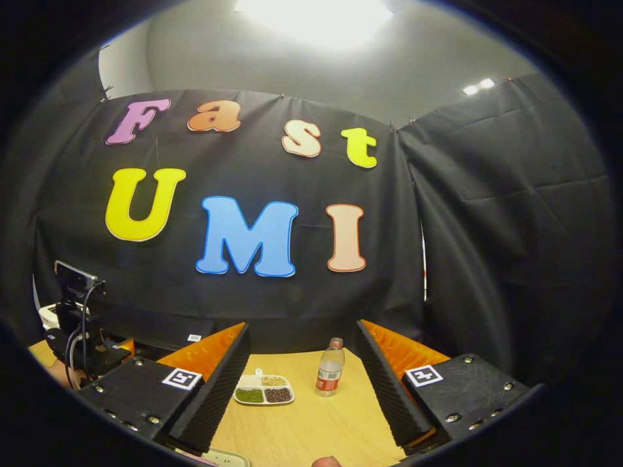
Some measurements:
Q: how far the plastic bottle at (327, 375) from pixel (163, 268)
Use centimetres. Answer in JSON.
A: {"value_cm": 61.1}
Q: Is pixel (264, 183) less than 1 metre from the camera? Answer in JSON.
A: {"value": true}
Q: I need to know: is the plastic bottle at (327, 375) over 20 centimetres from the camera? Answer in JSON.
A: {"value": true}
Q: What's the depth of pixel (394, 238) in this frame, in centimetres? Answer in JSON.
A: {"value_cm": 89.8}
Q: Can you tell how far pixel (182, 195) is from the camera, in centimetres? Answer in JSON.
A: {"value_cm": 61.1}
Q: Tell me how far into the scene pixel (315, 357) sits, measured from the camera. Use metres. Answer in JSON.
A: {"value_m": 0.640}
